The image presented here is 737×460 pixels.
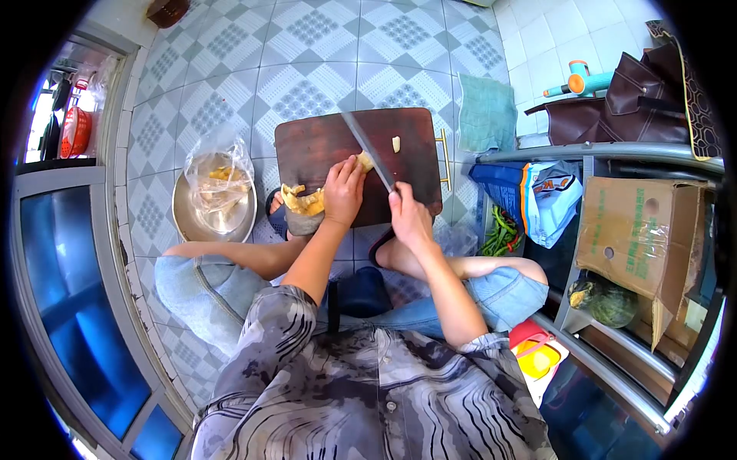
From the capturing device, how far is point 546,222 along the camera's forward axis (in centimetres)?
44.8

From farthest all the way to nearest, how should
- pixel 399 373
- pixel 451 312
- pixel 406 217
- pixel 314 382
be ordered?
pixel 406 217, pixel 451 312, pixel 399 373, pixel 314 382

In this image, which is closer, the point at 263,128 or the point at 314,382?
the point at 314,382

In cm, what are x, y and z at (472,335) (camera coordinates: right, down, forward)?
(17.1, 16.9, 35.4)

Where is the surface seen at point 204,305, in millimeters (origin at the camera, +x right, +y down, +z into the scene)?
(-235, 97, 261)

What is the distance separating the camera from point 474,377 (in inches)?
9.93

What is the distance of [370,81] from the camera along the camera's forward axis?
590mm

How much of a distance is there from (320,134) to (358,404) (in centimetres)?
48.3

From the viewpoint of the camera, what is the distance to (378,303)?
698 mm

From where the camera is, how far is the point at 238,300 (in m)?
0.307

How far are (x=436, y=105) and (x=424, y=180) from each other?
314mm

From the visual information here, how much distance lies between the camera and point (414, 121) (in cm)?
48.0

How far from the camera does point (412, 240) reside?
0.417 metres

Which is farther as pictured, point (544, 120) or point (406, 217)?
point (544, 120)

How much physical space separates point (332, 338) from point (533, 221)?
1.606 feet

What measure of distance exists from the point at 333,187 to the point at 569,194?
51.9 cm

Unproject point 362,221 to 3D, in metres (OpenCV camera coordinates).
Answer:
(-0.022, -0.032, 0.519)

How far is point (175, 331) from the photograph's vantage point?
68.7cm

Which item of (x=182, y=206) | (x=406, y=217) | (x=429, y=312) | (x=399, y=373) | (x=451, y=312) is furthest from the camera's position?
(x=182, y=206)

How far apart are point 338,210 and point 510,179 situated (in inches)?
16.08

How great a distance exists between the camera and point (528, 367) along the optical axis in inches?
17.34

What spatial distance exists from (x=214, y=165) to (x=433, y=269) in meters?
0.627
